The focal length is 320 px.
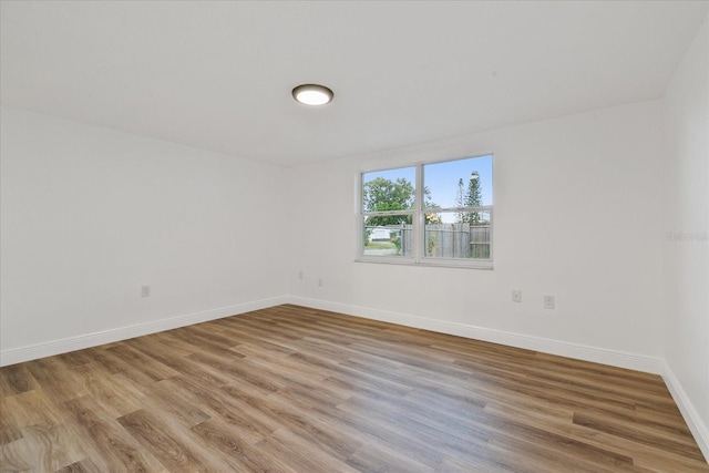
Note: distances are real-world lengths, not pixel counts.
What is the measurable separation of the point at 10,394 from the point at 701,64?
15.5 feet

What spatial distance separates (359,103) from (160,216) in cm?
270

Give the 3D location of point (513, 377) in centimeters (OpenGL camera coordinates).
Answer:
(124, -110, -253)

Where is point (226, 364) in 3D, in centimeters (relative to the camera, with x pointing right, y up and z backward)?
(-110, -111, -279)

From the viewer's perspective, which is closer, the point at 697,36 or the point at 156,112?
the point at 697,36

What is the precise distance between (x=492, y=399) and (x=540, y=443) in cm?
47

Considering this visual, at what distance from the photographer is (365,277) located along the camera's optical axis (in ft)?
14.4

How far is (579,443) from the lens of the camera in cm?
173

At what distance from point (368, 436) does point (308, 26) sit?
7.44ft

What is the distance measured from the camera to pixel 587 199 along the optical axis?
9.48 feet

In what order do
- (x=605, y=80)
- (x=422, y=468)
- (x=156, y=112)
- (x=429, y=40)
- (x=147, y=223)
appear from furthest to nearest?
1. (x=147, y=223)
2. (x=156, y=112)
3. (x=605, y=80)
4. (x=429, y=40)
5. (x=422, y=468)

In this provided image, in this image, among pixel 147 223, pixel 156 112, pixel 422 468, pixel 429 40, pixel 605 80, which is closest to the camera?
pixel 422 468

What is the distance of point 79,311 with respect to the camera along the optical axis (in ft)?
10.4

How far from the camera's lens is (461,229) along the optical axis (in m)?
3.74

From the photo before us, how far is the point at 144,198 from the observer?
12.0 ft

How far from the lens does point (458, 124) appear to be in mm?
3234

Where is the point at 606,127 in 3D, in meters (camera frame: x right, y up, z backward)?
(2.18, 0.94, -2.80)

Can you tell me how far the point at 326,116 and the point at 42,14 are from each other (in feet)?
6.32

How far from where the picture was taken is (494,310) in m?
3.36

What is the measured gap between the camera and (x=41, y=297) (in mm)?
2973

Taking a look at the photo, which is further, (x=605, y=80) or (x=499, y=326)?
(x=499, y=326)

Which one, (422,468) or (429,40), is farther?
(429,40)

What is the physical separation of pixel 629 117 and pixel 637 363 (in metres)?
2.05
